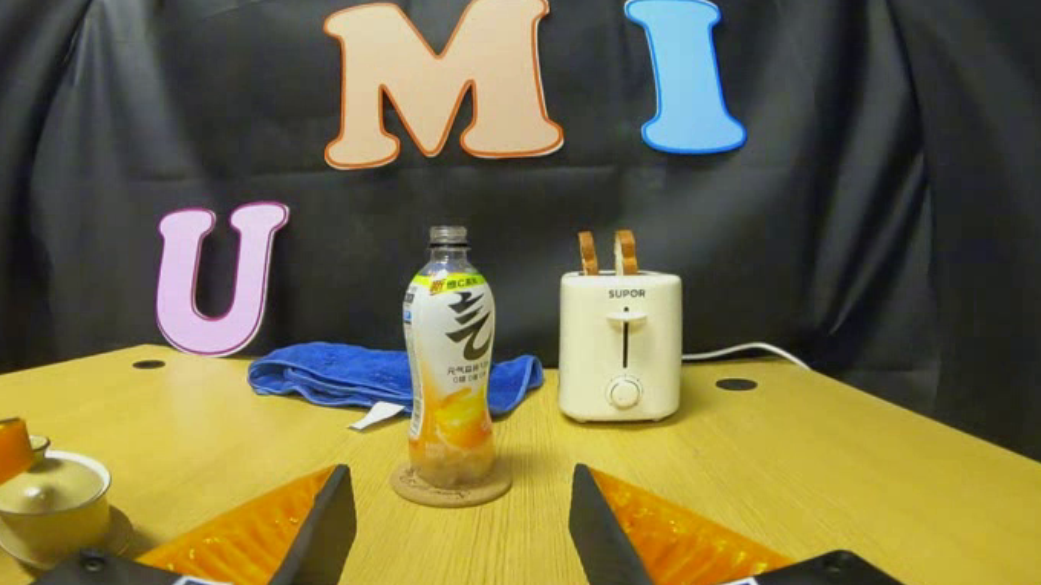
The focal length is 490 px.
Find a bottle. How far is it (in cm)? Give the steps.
Pixel: (447, 299)
Edges: (409, 356), (490, 356)
Apparent span = 490 − 409 = 81 px
Actual span ≈ 5.6 cm
Distance from the camera = focal length × actual span / apparent span = 490 × 5.6 / 81 = 33.9 cm
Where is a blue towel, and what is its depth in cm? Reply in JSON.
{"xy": [339, 375], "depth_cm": 59.1}
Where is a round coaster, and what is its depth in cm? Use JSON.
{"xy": [441, 498], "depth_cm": 32.3}
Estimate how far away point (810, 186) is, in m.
0.603
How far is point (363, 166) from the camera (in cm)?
76.8
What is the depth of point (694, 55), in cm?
64.6
